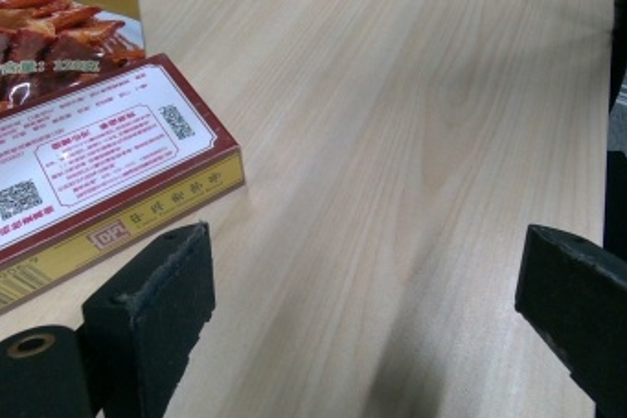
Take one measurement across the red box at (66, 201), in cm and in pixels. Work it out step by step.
Actual span: about 5.9 cm
Opposite edges: (18, 111), (98, 261)
Apparent span = sqrt((98 - 18)^2 + (261 - 111)^2) = 170 px
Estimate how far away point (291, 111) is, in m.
0.18
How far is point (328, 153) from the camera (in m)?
0.17
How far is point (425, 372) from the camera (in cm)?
12.6
